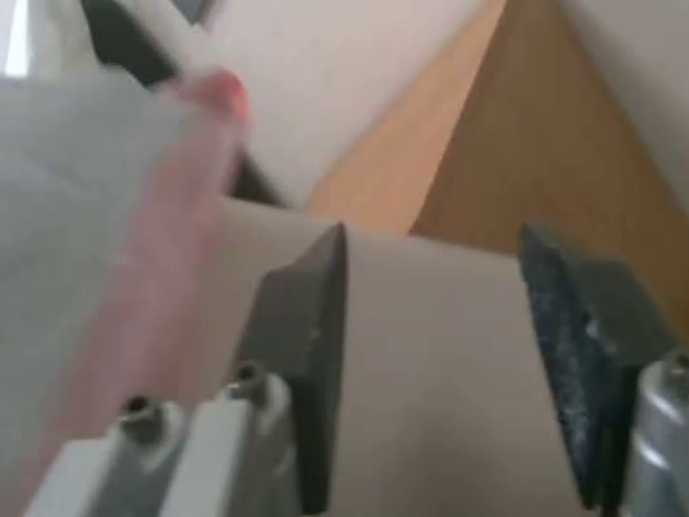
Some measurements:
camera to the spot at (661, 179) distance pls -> 0.568 m.
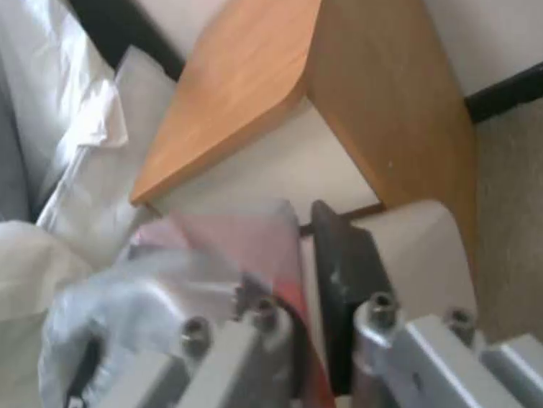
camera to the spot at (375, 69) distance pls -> 0.430 m.
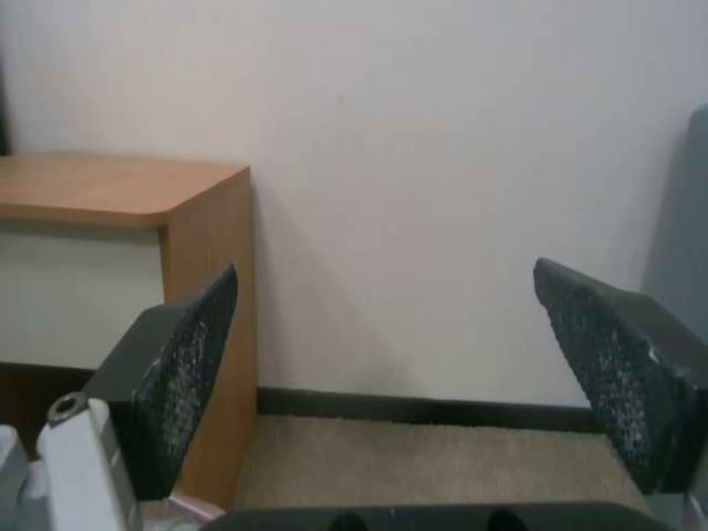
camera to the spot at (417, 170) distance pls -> 0.699 m.
